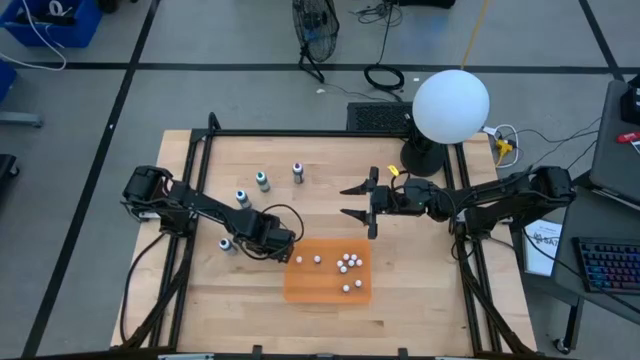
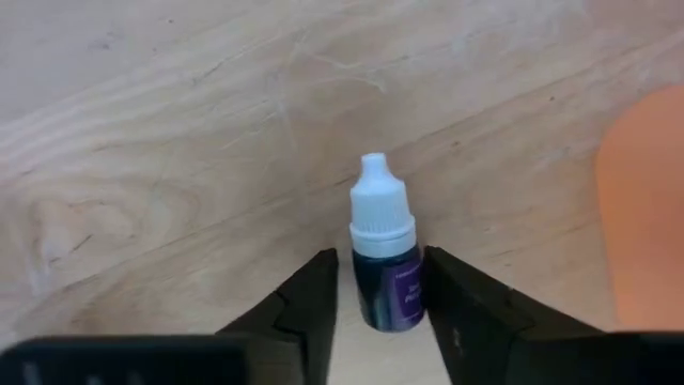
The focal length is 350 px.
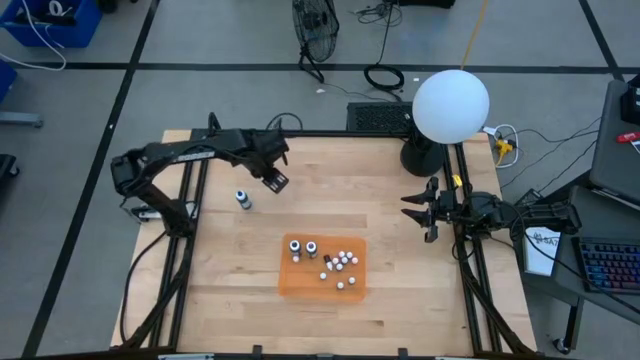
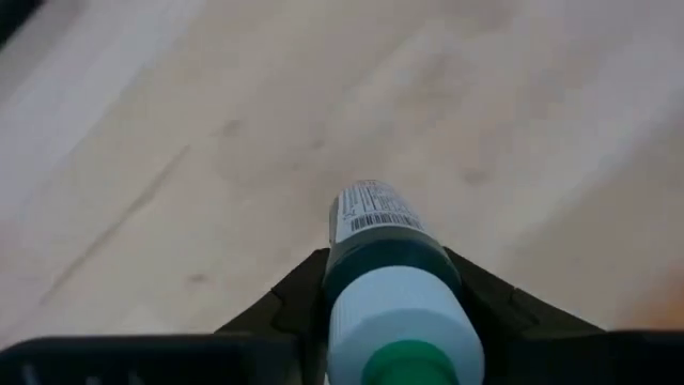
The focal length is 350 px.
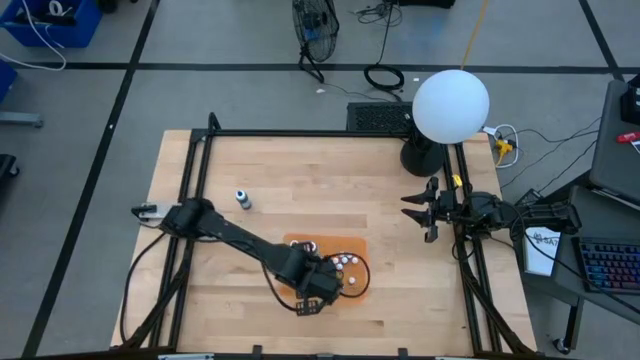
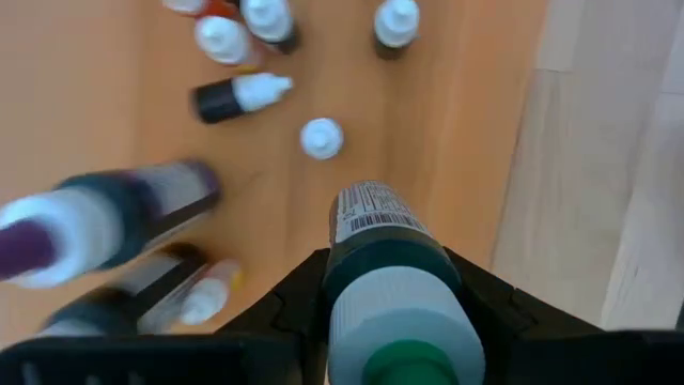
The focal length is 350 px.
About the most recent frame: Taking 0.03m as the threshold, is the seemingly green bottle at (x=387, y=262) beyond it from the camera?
yep

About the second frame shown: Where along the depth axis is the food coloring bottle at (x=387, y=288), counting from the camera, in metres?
around 0.095m

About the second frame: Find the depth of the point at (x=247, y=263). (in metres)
around 0.113m

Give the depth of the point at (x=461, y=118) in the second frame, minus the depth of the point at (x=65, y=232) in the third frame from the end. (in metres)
-0.108m

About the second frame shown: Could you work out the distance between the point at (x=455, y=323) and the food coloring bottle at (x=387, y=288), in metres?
around 0.021m

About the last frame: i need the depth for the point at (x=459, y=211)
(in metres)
around 0.195m

